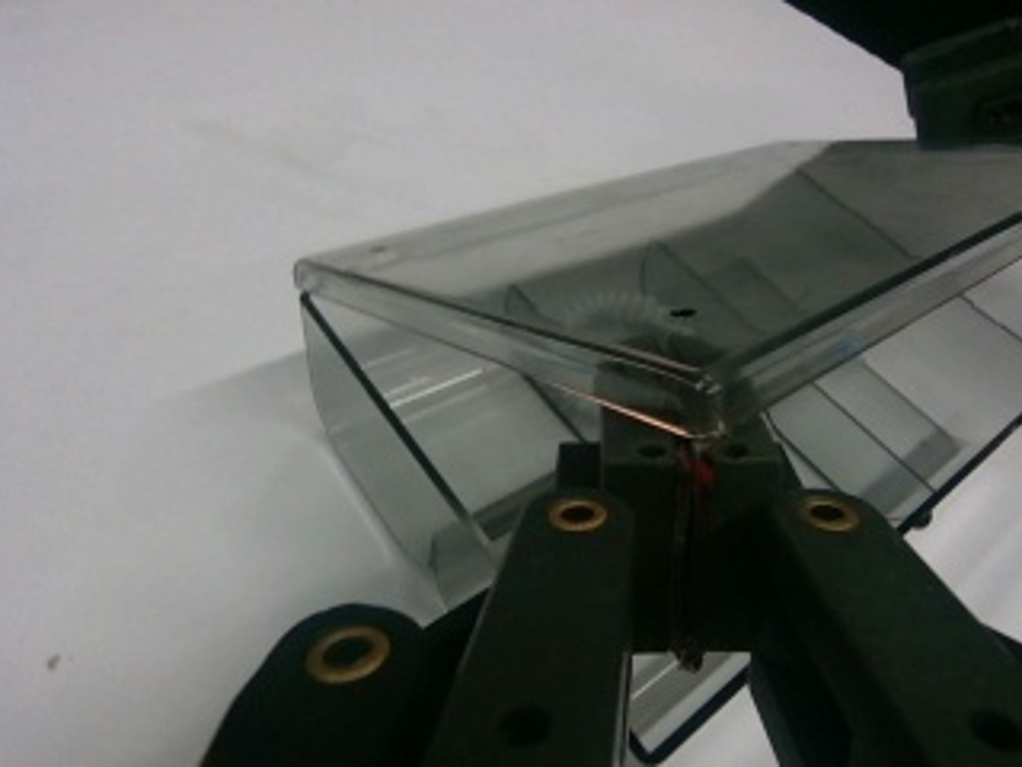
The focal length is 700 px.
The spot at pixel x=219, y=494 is zero centimetres above the table.
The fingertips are eight centimetres off the table.
